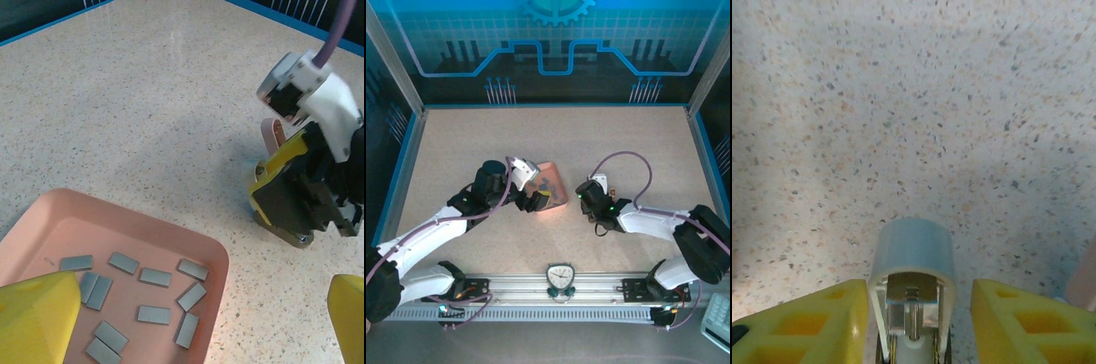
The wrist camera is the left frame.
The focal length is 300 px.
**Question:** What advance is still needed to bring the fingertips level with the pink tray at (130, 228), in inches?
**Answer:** Around 6.4in.

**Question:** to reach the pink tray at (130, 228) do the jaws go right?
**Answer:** No.

